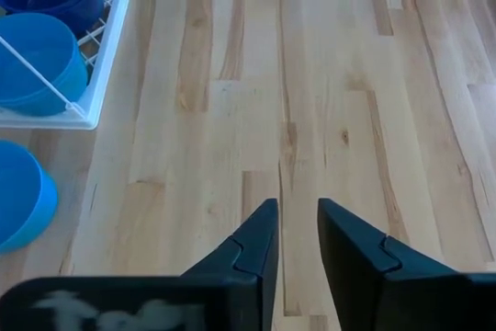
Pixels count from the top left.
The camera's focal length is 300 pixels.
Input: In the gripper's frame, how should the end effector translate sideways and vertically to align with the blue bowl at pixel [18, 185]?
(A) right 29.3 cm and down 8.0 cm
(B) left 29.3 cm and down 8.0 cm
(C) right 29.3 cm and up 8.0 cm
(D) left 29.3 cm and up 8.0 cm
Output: B
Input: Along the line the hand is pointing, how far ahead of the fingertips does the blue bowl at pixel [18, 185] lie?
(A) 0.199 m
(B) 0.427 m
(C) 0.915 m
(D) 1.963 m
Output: A
